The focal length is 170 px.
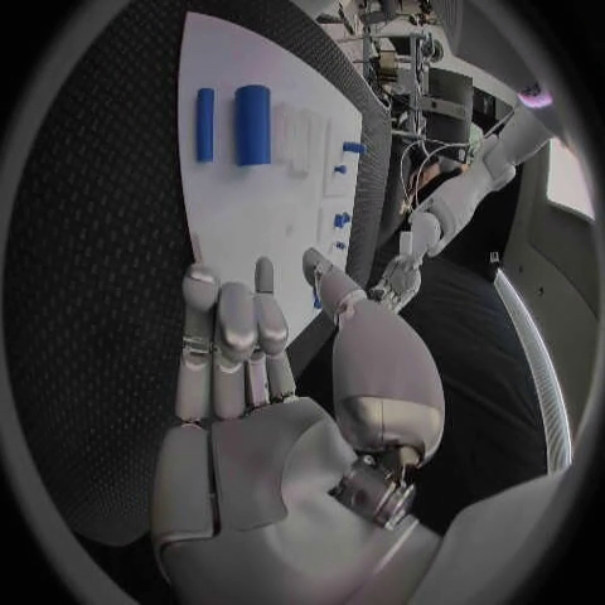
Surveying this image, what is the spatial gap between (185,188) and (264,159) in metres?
0.07

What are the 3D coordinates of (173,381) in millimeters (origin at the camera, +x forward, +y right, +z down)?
(164, -152, 78)

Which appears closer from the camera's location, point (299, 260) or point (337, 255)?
point (299, 260)

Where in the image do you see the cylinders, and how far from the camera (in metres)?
[251, 125], 0.119 metres

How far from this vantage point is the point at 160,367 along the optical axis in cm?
14.6

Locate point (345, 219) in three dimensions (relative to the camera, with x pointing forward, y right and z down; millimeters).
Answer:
(340, 103, -141)

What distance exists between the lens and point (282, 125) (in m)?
0.16

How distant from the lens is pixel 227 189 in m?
0.15

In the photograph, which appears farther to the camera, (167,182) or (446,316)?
(446,316)

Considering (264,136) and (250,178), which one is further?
(250,178)

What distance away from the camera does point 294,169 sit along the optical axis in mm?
207

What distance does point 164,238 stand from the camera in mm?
118

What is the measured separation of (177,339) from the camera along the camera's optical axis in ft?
0.52

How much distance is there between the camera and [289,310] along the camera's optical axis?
31.2 cm

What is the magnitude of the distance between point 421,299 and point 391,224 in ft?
2.13

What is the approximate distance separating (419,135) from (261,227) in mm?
1161

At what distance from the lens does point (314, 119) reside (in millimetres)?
195

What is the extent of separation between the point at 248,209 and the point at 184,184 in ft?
0.25
